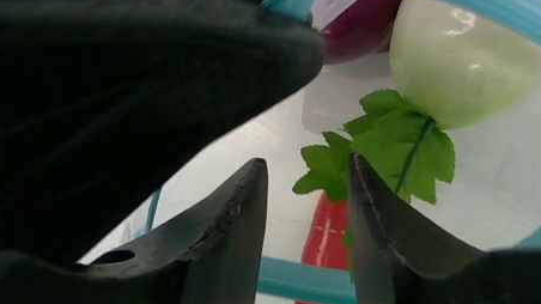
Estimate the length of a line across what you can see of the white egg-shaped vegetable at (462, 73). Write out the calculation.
Real size ≈ 4.8 cm
Edge pixels: (392, 38), (516, 100)
Size in pixels = sqrt((516 - 392)^2 + (100 - 38)^2) = 139 px
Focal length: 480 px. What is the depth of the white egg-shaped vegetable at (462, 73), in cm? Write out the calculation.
Distance from the camera = focal length * real size / size in pixels = 480 * 4.8 / 139 = 16.6 cm
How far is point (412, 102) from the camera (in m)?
0.17
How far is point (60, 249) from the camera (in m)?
0.07
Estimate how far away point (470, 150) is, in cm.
22.5
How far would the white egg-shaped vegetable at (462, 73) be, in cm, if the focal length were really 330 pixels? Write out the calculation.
Distance from the camera = focal length * real size / size in pixels = 330 * 4.8 / 139 = 11.4 cm
